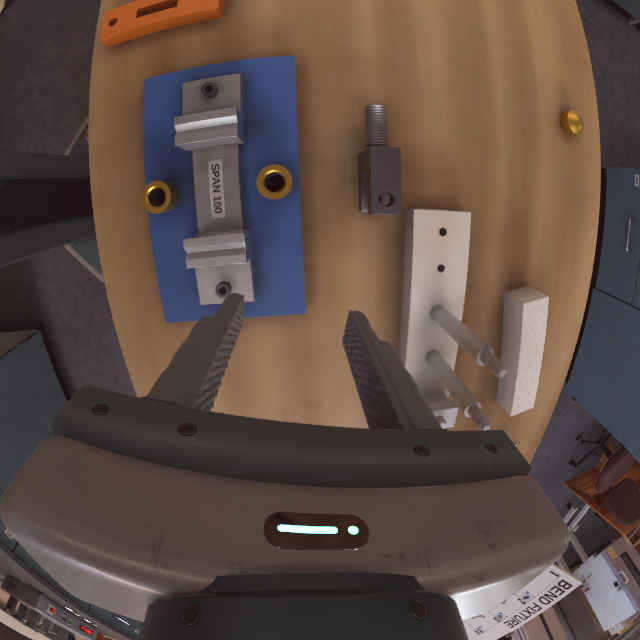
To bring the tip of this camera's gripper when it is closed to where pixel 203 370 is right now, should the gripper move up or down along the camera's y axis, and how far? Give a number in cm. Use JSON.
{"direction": "down", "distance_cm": 1.9}

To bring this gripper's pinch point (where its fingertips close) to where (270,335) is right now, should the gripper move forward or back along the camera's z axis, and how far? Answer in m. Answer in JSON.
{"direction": "forward", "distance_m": 0.115}

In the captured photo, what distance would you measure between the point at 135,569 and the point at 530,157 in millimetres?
416

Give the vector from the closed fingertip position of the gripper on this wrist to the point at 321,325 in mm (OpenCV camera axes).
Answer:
(18, 6, 115)

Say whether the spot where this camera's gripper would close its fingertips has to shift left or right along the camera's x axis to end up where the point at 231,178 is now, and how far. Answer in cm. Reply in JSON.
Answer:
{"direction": "left", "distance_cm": 5.7}

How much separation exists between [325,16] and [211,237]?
0.25 m

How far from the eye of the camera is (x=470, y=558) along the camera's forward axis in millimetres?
43

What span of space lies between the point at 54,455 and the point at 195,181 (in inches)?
9.60

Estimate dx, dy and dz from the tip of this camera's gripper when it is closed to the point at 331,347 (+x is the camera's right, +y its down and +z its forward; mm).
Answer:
(29, 30, 125)

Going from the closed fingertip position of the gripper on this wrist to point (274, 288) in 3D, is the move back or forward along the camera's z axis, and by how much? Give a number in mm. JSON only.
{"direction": "forward", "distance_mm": 75}

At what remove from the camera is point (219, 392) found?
34.4 cm

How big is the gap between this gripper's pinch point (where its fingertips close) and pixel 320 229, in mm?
116

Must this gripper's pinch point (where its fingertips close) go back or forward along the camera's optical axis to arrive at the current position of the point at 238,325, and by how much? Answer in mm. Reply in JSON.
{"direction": "back", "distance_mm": 24}

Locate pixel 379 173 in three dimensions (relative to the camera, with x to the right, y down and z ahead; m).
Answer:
(0.046, -0.113, 0.223)

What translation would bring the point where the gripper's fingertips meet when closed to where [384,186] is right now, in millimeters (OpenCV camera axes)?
(67, -103, 19)

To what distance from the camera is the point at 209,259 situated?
0.23m

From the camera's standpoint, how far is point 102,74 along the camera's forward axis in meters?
0.20

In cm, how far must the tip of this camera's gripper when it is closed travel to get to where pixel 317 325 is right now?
11.5

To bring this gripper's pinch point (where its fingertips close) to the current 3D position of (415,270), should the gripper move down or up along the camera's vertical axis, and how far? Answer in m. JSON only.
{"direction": "up", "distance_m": 0.045}

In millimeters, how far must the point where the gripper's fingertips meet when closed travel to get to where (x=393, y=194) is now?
125
